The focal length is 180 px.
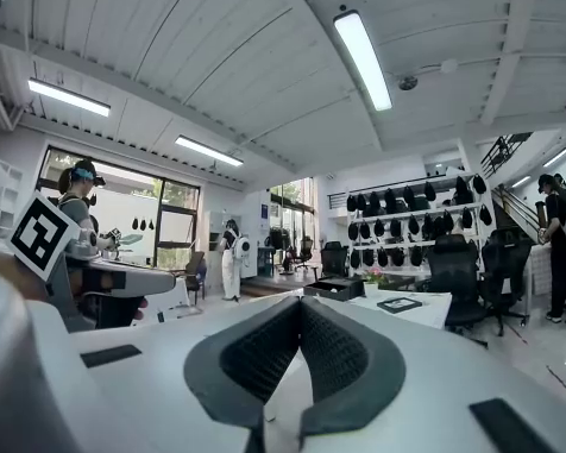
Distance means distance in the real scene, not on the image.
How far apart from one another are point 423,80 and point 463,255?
198.4 centimetres

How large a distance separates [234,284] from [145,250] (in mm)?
2134

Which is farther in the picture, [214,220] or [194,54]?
[214,220]

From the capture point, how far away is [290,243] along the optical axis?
5861mm

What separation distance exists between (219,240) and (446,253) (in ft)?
13.150

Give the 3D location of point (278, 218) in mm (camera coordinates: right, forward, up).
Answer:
(-137, 5810, 267)

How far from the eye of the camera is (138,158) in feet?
9.907

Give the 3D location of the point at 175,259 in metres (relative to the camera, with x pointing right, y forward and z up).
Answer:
(-2.542, 3.991, -0.812)

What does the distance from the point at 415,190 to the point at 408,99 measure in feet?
4.085

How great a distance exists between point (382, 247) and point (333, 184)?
503.6 cm

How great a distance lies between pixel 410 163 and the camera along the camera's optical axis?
597.2 cm

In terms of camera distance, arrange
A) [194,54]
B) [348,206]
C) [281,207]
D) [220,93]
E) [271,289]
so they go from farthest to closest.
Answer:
[281,207]
[271,289]
[348,206]
[220,93]
[194,54]

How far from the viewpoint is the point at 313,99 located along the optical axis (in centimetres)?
192.9

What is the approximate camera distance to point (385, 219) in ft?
7.451

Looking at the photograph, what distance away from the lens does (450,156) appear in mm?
5204

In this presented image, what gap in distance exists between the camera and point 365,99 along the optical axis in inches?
71.54

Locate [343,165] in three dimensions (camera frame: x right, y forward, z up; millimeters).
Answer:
(1172, 3289, 1187)

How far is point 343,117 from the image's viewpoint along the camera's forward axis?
2.227m

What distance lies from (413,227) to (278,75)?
8.128 ft

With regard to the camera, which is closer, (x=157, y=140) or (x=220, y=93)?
(x=220, y=93)

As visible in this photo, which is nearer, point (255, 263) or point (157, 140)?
point (157, 140)

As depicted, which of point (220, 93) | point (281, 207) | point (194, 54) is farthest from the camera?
point (281, 207)

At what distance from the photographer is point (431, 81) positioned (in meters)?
1.305
